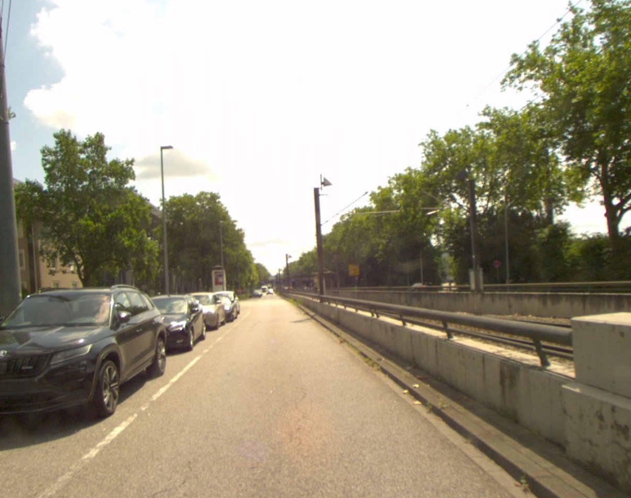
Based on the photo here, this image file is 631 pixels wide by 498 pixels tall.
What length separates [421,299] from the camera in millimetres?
34787

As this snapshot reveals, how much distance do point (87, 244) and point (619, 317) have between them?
3892 centimetres

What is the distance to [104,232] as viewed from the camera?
3808 centimetres

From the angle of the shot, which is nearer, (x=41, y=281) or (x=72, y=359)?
(x=72, y=359)

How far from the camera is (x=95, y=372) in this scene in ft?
17.6

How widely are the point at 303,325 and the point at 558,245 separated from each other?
23.7m

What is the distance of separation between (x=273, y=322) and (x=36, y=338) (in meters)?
17.2

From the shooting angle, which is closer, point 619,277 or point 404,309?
point 619,277

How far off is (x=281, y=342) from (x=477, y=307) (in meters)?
15.4

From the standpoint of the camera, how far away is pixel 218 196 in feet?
251

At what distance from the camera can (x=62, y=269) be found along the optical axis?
1856 inches

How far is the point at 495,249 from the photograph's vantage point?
46.5 meters

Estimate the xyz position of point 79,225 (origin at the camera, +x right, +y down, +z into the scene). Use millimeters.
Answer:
(-18732, -1781, 36768)

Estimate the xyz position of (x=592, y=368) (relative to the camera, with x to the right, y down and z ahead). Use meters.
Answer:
(1.88, 0.83, 3.35)

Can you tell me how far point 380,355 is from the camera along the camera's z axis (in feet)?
33.9

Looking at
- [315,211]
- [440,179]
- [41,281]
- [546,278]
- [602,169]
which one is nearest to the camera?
[315,211]

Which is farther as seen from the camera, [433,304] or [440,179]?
[440,179]

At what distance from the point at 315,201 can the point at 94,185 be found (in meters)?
26.9

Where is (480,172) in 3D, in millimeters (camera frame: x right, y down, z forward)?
(15937, -7306, 49280)

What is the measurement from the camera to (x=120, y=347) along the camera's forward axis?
250 inches

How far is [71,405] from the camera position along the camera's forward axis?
197 inches

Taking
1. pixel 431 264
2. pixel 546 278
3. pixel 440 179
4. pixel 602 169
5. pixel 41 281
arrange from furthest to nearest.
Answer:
pixel 431 264, pixel 440 179, pixel 41 281, pixel 546 278, pixel 602 169

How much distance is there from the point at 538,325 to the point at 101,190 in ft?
120
